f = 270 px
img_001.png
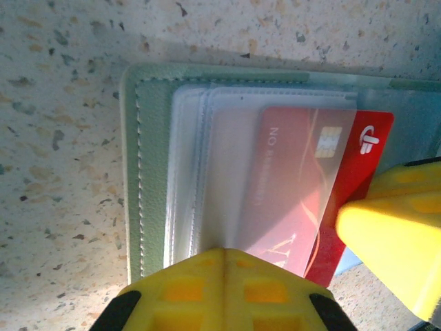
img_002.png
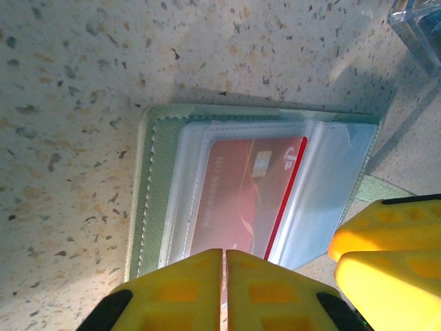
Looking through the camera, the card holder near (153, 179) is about 8.6 cm away.
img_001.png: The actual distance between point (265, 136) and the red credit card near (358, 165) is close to 4.3 cm.
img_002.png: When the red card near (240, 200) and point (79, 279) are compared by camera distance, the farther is the red card near (240, 200).
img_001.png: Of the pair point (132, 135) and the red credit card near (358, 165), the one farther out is the red credit card near (358, 165).
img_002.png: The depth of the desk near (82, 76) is 6.3 cm.
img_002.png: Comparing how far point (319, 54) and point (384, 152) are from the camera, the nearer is point (319, 54).
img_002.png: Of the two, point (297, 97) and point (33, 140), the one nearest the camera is point (33, 140).
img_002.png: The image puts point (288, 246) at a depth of 15.2 cm.
